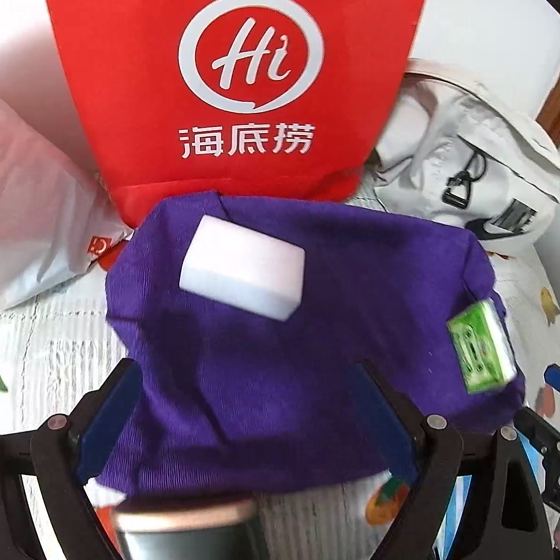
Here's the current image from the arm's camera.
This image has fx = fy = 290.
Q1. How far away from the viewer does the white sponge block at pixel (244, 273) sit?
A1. 19.1 cm

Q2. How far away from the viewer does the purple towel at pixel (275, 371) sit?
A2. 19.8 cm

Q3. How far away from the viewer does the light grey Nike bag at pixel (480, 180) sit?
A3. 19.4 cm

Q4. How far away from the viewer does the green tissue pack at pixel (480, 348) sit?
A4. 18.0 cm

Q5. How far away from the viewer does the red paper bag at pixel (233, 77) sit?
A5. 13.9 cm

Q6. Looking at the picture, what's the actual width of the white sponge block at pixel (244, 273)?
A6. 5.6 cm

